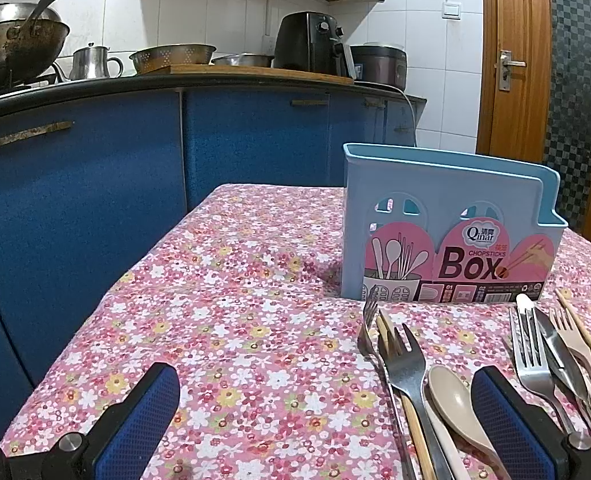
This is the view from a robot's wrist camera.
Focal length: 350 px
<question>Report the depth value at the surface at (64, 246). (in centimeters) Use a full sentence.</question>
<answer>From the lens, the surface at (64, 246) is about 43.6 centimeters away.</answer>
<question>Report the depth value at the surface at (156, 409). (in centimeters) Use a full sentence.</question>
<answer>From the lens, the surface at (156, 409) is about 8.7 centimeters away.</answer>
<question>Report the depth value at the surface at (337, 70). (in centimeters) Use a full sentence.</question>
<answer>From the lens, the surface at (337, 70) is about 116.9 centimeters away.</answer>
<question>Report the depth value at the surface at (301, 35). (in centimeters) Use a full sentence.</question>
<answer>From the lens, the surface at (301, 35) is about 108.5 centimeters away.</answer>
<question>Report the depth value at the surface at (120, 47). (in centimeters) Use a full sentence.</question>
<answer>From the lens, the surface at (120, 47) is about 84.3 centimeters away.</answer>
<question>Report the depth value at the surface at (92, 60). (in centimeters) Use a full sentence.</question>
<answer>From the lens, the surface at (92, 60) is about 71.4 centimeters away.</answer>
